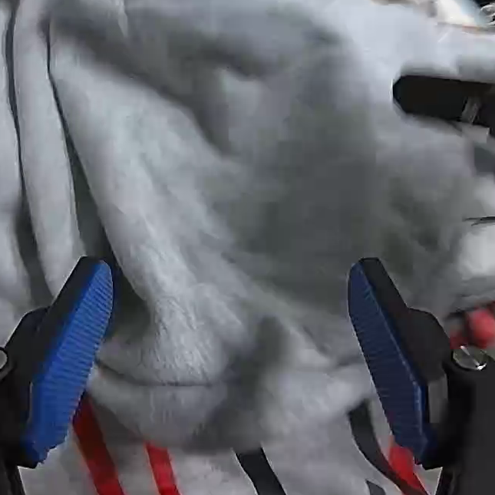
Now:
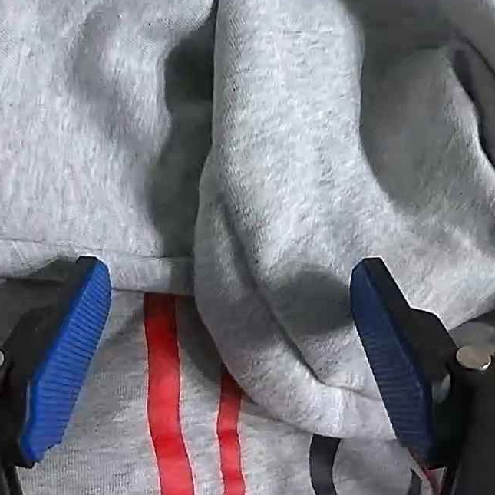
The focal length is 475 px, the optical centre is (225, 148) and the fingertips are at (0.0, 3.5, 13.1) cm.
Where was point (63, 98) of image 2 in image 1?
out of view
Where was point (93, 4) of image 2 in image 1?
out of view
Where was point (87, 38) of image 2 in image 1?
out of view
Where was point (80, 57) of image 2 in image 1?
out of view
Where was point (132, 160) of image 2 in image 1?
[13, 306]
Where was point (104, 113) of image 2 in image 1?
out of view
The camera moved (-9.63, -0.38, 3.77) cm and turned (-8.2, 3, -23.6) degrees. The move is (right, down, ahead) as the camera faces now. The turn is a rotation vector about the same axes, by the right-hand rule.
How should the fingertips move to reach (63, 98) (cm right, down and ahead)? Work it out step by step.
Same point in image 1: out of view, so can't triangulate
Depth by eye ~ 12.5 cm
Right of the camera ~ -4.5 cm
Down from the camera ~ -1.4 cm
Offset = (right, down, depth) - fingertips = (-4.5, -1.4, 12.5) - (0.0, 3.5, 13.1) = (-4.5, -4.9, -0.6) cm
Between the fingers? no
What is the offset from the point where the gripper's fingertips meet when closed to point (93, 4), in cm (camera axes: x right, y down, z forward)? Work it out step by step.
Same point in image 1: out of view, so can't triangulate
Depth by eye ~ 13.3 cm
Right of the camera ~ -3.9 cm
Down from the camera ~ -4.3 cm
Offset = (right, down, depth) - fingertips = (-3.9, -4.3, 13.3) - (0.0, 3.5, 13.1) = (-3.9, -7.8, 0.2) cm
Between the fingers? no
